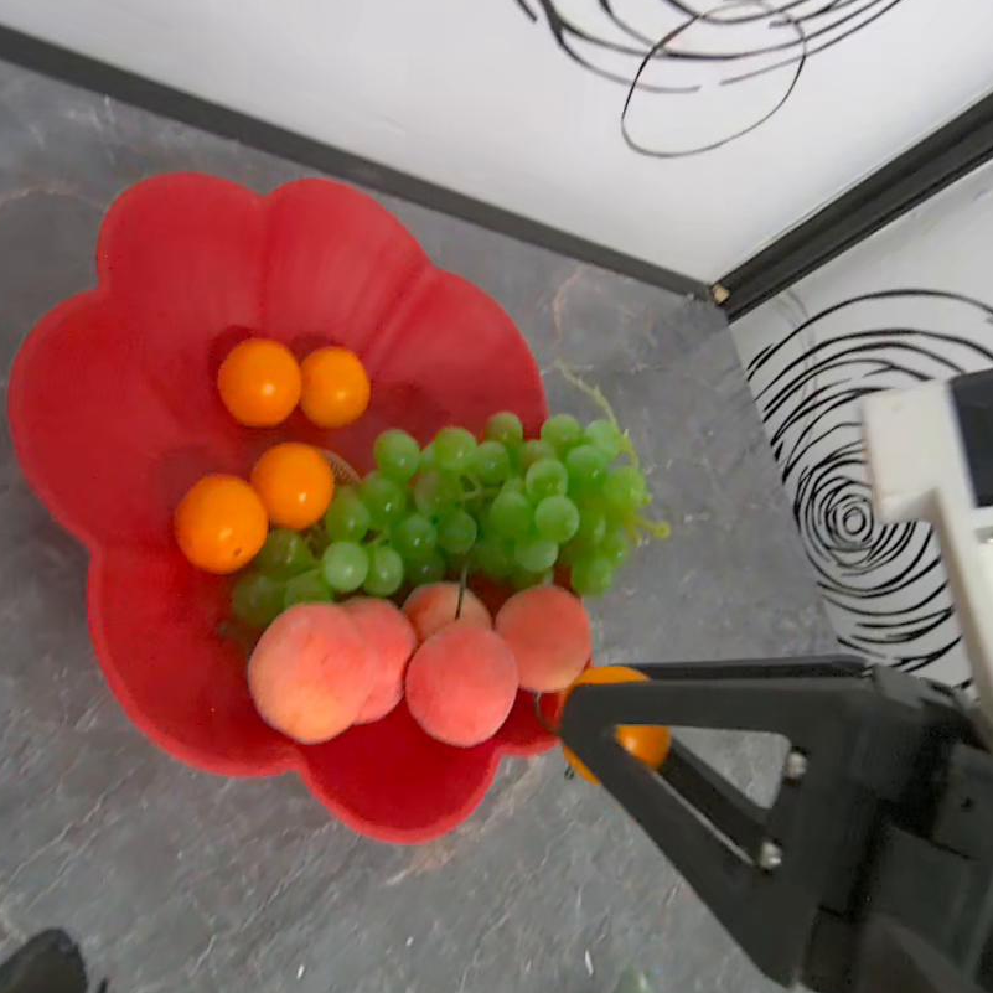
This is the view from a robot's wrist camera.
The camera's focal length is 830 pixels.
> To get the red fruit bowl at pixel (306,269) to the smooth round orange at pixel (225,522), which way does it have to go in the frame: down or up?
down
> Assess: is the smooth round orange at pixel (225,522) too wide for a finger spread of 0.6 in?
yes
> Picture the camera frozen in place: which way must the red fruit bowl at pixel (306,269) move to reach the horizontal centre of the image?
right
